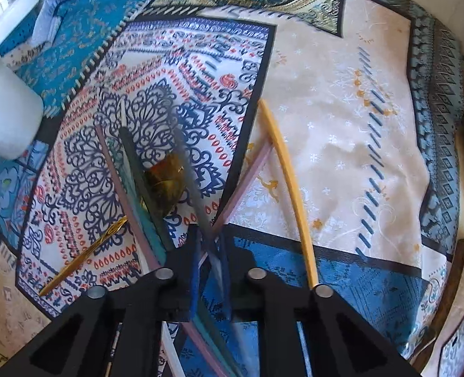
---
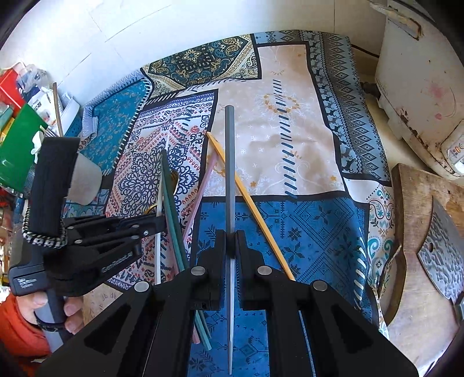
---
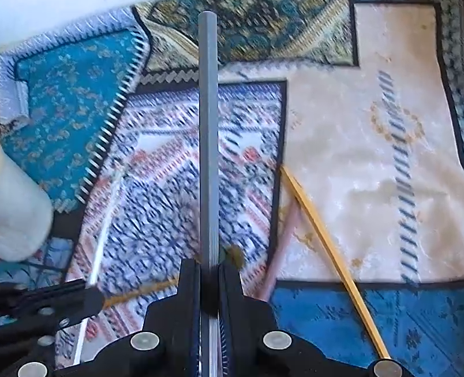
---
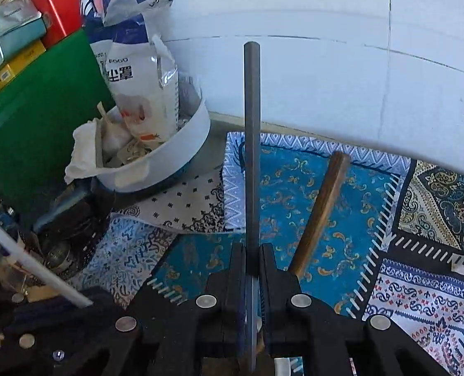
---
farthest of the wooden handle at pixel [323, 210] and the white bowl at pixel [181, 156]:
the white bowl
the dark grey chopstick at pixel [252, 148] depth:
106 millimeters
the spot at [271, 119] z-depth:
327 millimeters
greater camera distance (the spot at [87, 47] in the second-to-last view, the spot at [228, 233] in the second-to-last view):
the spot at [87, 47] in the second-to-last view
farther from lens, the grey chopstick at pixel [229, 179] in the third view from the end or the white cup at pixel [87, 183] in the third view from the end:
the white cup
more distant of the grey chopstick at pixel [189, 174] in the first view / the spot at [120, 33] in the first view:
the spot at [120, 33] in the first view
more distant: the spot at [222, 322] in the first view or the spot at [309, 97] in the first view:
the spot at [309, 97] in the first view
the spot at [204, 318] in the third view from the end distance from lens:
155 millimeters
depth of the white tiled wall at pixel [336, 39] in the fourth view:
195 millimeters
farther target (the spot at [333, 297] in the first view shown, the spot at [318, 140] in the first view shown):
the spot at [318, 140] in the first view shown
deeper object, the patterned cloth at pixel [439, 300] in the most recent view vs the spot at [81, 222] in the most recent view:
the spot at [81, 222] in the most recent view
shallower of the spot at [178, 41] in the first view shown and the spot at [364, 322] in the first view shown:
the spot at [364, 322] in the first view shown
